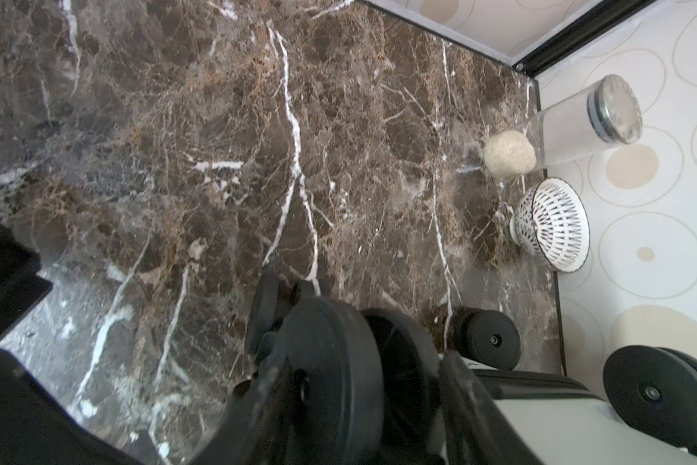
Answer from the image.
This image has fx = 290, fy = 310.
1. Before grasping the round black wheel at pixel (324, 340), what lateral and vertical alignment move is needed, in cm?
Left by 1.3 centimeters, then up by 1.5 centimeters
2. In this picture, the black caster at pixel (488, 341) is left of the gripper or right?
Right
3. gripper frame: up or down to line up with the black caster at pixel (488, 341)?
Down
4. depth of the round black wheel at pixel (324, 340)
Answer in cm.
8.7 centimeters
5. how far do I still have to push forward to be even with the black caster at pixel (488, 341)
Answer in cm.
15.7 centimeters
